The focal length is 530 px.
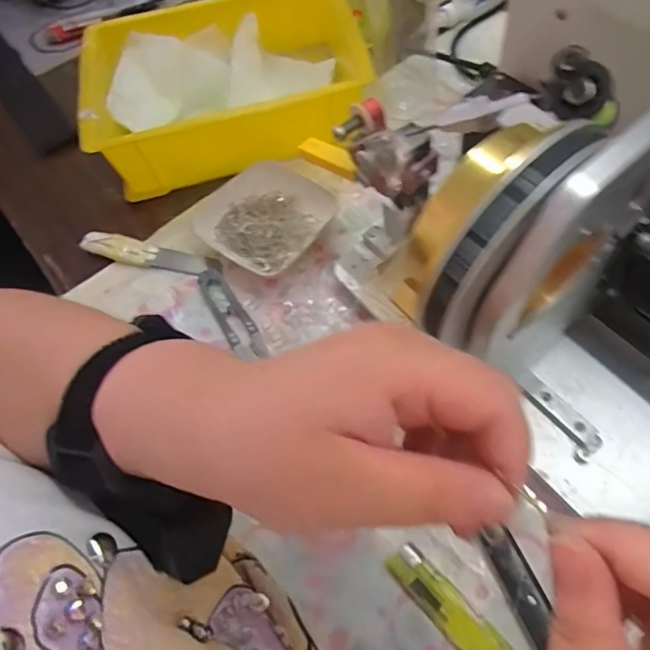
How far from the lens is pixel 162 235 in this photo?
18.13 inches

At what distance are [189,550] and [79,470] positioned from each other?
60 millimetres

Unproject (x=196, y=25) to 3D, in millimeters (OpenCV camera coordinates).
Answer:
(-126, -296, 503)

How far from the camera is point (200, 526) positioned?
0.835 ft

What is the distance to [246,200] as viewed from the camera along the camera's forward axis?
0.453m

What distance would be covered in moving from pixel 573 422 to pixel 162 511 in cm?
23.3

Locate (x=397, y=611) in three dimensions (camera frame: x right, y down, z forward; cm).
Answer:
(4.3, 16.1, 31.6)

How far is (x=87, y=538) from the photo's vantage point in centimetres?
22.6

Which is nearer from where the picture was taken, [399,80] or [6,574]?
[6,574]

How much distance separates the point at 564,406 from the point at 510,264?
16.6cm

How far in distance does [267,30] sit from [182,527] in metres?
0.481

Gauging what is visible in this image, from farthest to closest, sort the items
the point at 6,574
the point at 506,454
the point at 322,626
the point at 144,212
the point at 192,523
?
the point at 144,212, the point at 322,626, the point at 192,523, the point at 6,574, the point at 506,454

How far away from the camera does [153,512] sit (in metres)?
0.249

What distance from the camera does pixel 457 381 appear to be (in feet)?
0.520

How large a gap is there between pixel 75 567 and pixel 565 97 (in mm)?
272

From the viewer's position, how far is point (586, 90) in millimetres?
212

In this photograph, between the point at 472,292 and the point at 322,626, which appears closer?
the point at 472,292

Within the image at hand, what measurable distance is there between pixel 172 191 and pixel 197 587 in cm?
33.2

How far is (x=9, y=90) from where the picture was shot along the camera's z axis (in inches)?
23.49

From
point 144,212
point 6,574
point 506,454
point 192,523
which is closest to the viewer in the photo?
point 506,454

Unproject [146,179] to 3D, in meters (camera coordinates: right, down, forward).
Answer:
(-0.153, -0.128, 0.462)

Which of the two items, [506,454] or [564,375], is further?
[564,375]

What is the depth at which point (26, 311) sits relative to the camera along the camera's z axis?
0.918 ft
